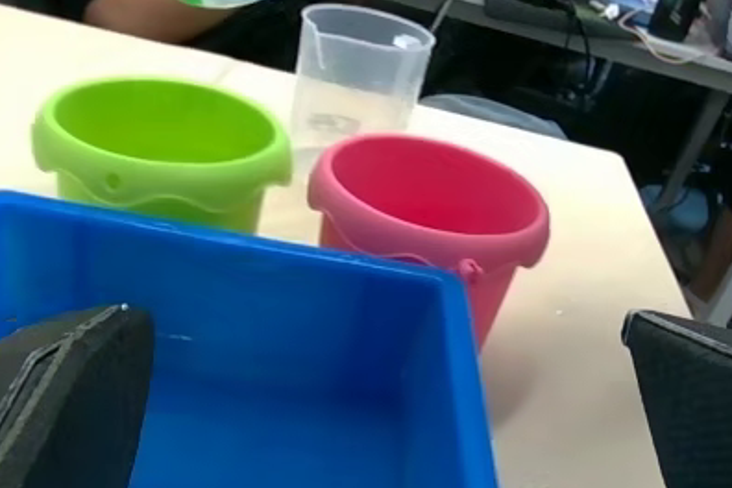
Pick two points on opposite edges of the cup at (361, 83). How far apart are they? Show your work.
Real size: about 9.2 cm
Edge pixels: (297, 75), (420, 91)
Apparent size = sqrt((420 - 297)^2 + (91 - 75)^2) = 124 px
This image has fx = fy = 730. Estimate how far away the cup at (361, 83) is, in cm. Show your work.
Depth = focal length * real size / apparent size = 730 * 9.2 / 124 = 54.2 cm
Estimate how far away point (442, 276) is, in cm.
30.7
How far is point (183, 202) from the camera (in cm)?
31.7
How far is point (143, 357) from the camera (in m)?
0.10
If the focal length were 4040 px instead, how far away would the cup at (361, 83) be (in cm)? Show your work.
Depth = focal length * real size / apparent size = 4040 * 9.2 / 124 = 299.7 cm
